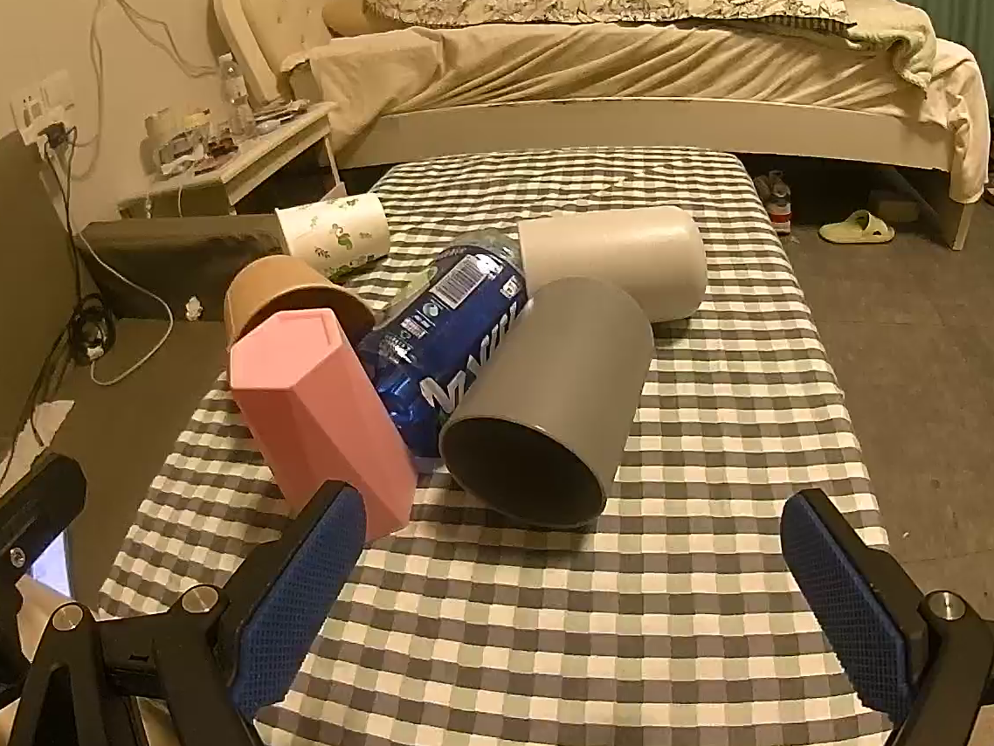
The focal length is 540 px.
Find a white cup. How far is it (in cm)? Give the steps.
Pixel: (616, 262)
Edge pixels: (525, 273), (705, 262)
Span in pixels = √((705 − 525)² + (273 − 262)²) = 180 px
Physical span ≈ 10.0 cm
Depth = focal length × physical span / span in pixels = 540 × 10.0 / 180 = 30.0 cm
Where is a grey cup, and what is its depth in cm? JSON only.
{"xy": [550, 406], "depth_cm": 19.3}
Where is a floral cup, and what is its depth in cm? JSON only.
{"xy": [336, 227], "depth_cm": 36.3}
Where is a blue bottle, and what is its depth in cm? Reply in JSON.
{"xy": [445, 336], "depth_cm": 23.9}
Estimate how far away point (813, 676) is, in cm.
15.9
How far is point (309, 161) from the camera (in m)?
1.242
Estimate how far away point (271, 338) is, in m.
0.187
